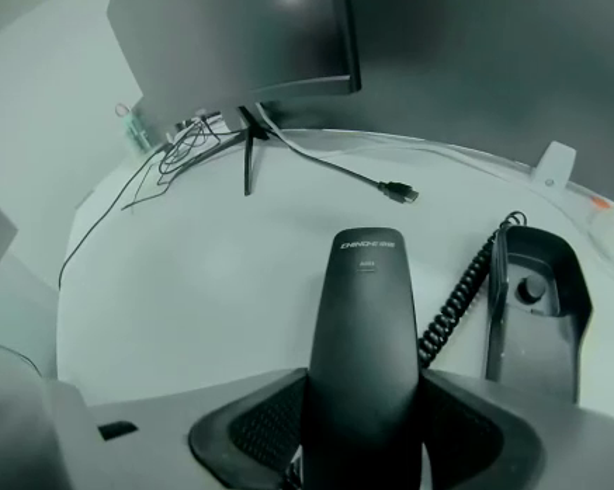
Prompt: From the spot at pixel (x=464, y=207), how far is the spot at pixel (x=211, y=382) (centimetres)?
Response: 27.3

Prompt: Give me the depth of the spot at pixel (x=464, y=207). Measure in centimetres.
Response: 16.9

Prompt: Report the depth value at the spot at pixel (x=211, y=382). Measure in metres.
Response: 0.146

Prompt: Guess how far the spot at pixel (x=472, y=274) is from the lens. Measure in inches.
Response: 4.7

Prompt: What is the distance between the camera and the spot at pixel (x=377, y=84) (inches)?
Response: 9.5

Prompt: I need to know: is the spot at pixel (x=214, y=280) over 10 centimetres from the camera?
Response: yes

